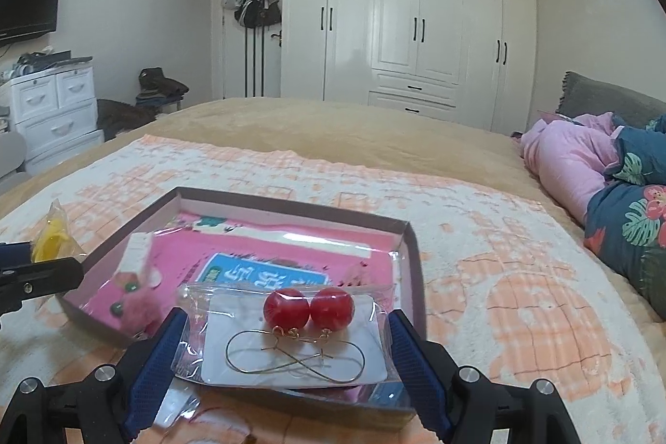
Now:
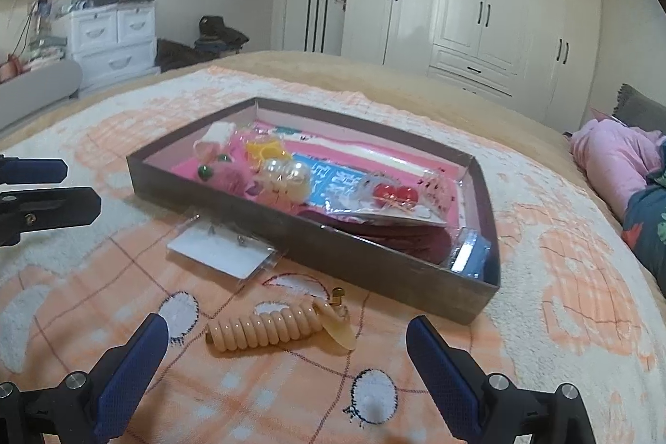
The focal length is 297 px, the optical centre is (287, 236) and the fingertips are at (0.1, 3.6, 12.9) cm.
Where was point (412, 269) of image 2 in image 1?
[329, 407]
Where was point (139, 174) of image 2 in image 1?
[65, 306]
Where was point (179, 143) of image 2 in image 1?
[101, 263]
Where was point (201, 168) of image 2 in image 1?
[114, 307]
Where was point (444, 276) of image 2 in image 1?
[360, 409]
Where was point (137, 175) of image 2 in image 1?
[64, 306]
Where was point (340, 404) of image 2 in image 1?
out of view
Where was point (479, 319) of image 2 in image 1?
[408, 427]
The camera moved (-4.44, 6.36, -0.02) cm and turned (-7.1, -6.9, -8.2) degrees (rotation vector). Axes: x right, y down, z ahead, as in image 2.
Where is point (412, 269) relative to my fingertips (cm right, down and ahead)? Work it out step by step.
Same point in image 1: (329, 407)
Lens distortion: too large to triangulate
Estimated depth ≈ 15.8 cm
Right of the camera ≈ 7.2 cm
Down from the camera ≈ 1.9 cm
From the fingertips = (right, down, depth) - fingertips = (7.2, 1.9, 15.8) - (0.1, 3.6, 12.9) = (7.1, -1.7, 2.9) cm
Between the fingers? no
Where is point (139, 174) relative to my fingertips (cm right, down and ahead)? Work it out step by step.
Same point in image 1: (65, 306)
Lens distortion: too large to triangulate
Estimated depth ≈ 22.7 cm
Right of the camera ≈ -12.6 cm
Down from the camera ≈ -5.3 cm
From the fingertips = (right, down, depth) - fingertips = (-12.6, -5.3, 22.7) - (0.1, 3.6, 12.9) = (-12.7, -8.9, 9.8) cm
Between the fingers? no
